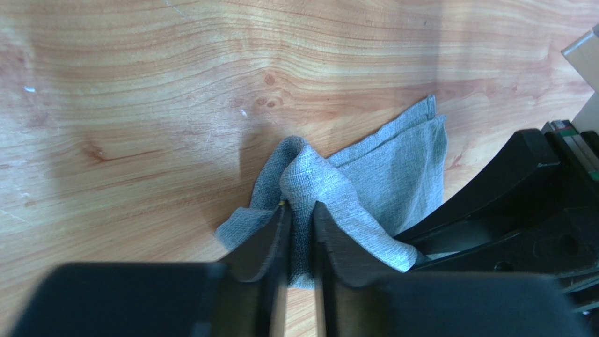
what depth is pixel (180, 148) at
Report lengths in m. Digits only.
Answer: 0.128
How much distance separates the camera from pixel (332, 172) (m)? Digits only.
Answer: 0.156
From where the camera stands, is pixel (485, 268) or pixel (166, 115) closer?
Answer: pixel (166, 115)
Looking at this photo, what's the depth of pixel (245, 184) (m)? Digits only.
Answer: 0.150
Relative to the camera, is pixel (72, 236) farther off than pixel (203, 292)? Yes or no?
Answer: yes
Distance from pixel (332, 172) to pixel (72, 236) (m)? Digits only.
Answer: 0.113
